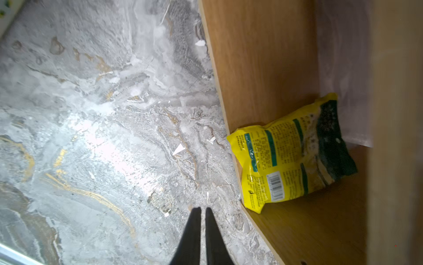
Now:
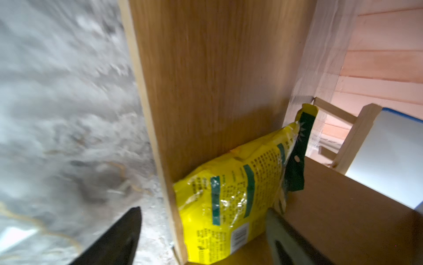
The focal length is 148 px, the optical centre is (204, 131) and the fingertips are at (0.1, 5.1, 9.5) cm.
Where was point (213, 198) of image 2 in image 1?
[249, 148]
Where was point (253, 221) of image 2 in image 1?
[283, 172]
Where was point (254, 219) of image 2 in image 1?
[283, 170]
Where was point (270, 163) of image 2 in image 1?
[285, 129]
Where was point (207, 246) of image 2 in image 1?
[254, 191]
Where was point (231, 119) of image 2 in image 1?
[264, 104]
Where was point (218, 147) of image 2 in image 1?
[258, 121]
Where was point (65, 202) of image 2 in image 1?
[193, 139]
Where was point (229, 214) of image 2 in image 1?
[261, 161]
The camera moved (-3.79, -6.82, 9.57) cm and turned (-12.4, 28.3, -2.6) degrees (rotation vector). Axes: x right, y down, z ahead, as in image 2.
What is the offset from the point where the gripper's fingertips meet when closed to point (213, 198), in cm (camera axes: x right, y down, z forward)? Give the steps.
Same point in image 1: (249, 148)
Lens distortion: small
Corrected for the turn = (249, 148) rotated by (12.4, -28.3, 2.6) degrees = (174, 115)
Parallax in y = 115 - 198 = -83 px
Pixels from centre = 115 - 131 = -16 px
Depth = (focal length × move down - pixels from centre × move ahead) / parallax = (148 × (-6.82) - (-16) × 9.57) / (-83) = (-1009.36 - (-153.12)) / (-83) = -856.24 / (-83) = 10.3 cm
Right of the camera ≈ 0.7 cm
Down from the camera ≈ 4.4 cm
Offset = (right, down, depth) - fingertips = (0.7, 4.4, 10.3) - (0.1, 5.1, 9.5) = (0.6, -0.7, 0.8) cm
Between the fingers? maybe
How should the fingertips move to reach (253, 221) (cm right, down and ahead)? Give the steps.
Same point in image 1: (283, 172)
Lens distortion: small
Corrected for the turn = (283, 172) rotated by (12.4, -28.3, 2.6) degrees = (201, 137)
Parallax in y = 137 - 221 = -84 px
Pixels from centre = 137 - 131 = 6 px
Depth = (focal length × move down - pixels from centre × move ahead) / parallax = (148 × (-6.82) - 6 × 9.57) / (-84) = (-1009.36 - 57.42) / (-84) = -1066.78 / (-84) = 12.7 cm
Right of the camera ≈ 4.3 cm
Down from the camera ≈ 7.2 cm
Offset = (right, down, depth) - fingertips = (4.3, 7.2, 12.7) - (0.1, 5.1, 9.5) = (4.2, 2.1, 3.2) cm
Between the fingers? no
